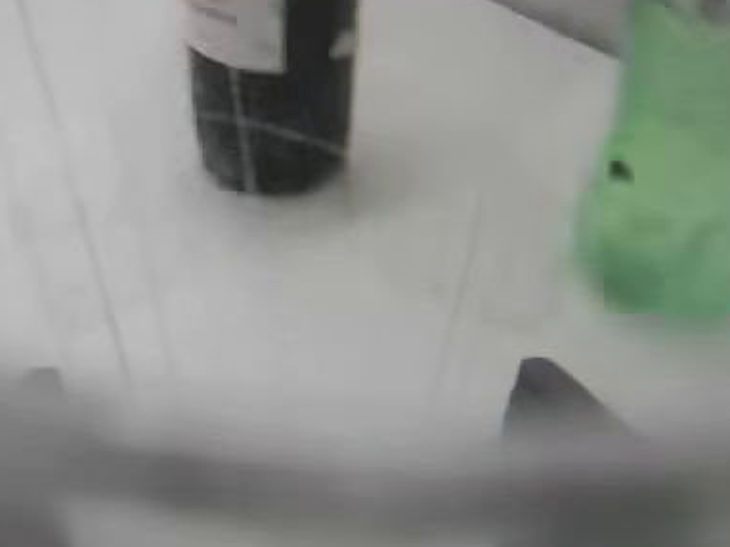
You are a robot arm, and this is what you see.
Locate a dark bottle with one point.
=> x=270, y=16
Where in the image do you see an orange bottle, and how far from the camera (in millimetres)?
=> No orange bottle in this image
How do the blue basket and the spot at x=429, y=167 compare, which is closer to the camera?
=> Not in this picture
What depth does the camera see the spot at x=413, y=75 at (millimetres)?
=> 410
